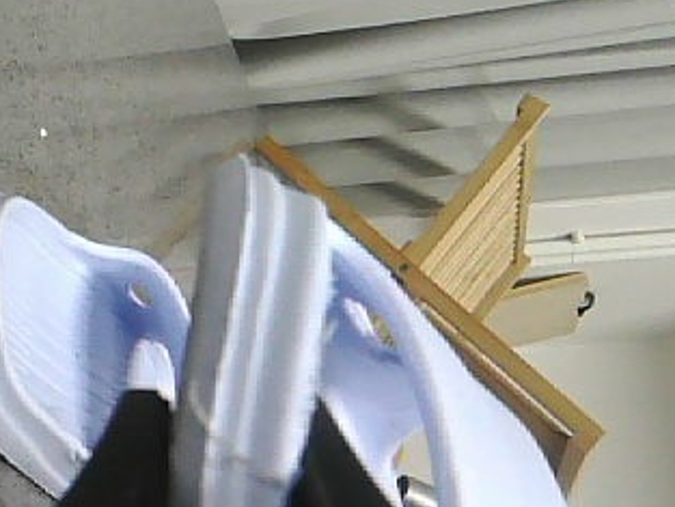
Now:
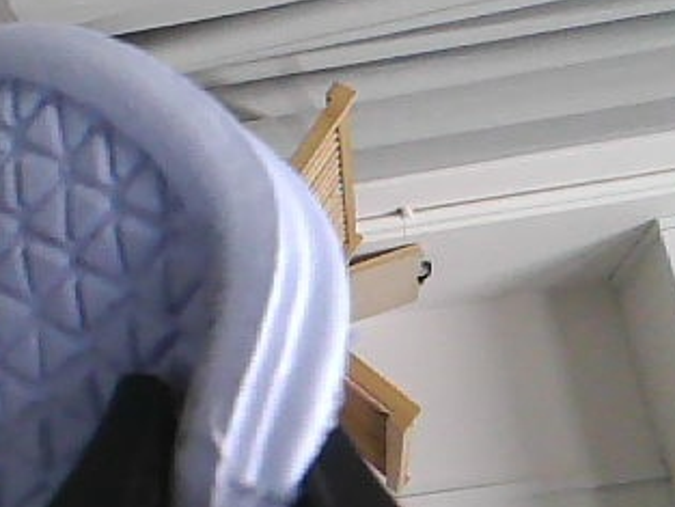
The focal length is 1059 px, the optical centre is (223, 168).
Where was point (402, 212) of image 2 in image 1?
[572, 237]
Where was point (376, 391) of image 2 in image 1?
[559, 412]
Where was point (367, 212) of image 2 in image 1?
[538, 234]
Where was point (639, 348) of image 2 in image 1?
out of view
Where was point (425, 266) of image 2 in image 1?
[588, 297]
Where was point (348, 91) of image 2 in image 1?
[541, 104]
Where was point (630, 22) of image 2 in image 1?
out of view
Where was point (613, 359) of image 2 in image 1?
out of view
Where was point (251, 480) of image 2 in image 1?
moved
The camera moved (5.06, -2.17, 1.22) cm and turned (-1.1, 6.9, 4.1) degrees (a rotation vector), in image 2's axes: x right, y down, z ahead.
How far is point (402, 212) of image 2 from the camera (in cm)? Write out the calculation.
Same point in image 1: (572, 237)
Lens distortion: small
Corrected for the turn = (572, 237) rotated by (1.1, -6.9, -4.1) degrees = (438, 195)
Shift in x = 438 - 402 = 36 px
Pixels from centre = 438 - 223 = 215 px
Depth = (focal length × move right - pixels from centre × move ahead) / shift = (1059 × 5.06 - 215 × 1.22) / 36 = (5358.54 - 262.3) / 36 = 5096.24 / 36 = 141.6 cm
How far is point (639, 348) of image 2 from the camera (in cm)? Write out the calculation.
Same point in image 1: out of view, so can't triangulate
Estimated depth ≈ 183.5 cm
